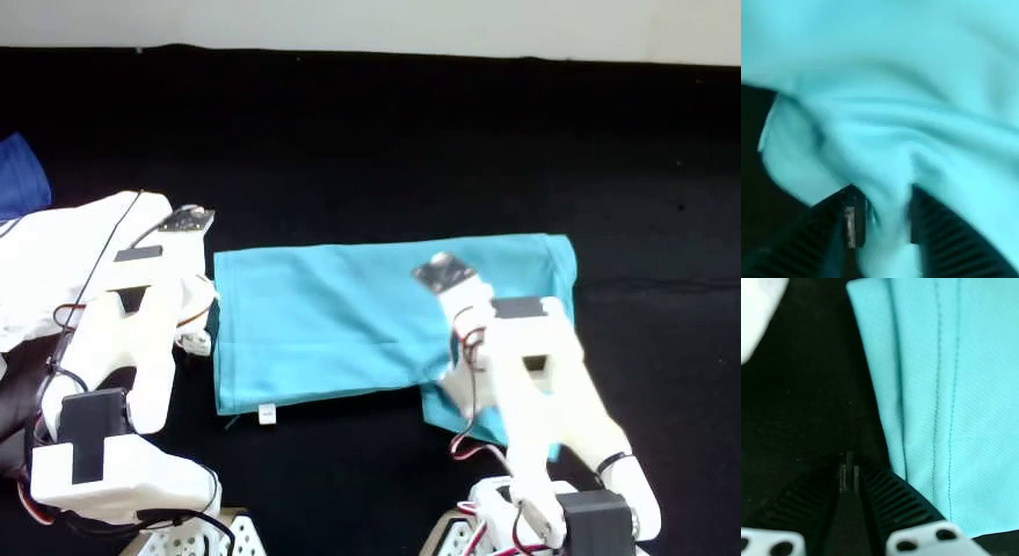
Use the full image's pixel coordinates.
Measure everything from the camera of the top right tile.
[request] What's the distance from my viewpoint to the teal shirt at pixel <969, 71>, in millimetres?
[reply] 120 mm
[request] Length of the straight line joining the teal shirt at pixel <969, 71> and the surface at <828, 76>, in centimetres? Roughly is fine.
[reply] 4 cm
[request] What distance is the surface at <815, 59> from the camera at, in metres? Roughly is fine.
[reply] 0.12 m
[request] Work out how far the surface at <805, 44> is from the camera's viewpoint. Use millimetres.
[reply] 117 mm
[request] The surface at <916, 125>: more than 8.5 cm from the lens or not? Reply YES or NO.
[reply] YES
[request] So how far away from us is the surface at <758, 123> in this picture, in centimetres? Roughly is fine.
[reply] 14 cm
